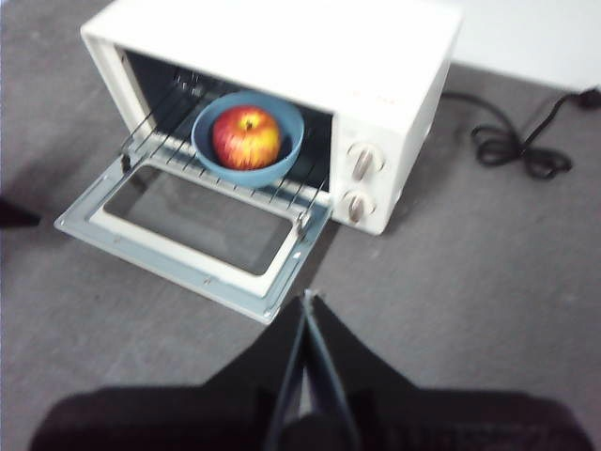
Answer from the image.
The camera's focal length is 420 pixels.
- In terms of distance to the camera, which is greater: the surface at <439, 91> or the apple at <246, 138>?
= surface at <439, 91>
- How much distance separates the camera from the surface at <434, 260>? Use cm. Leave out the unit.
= 52.7
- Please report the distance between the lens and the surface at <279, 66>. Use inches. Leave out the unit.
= 16.0
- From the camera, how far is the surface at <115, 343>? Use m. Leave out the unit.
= 0.470
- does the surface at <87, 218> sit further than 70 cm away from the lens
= Nope
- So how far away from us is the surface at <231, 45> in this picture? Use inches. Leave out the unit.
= 16.7
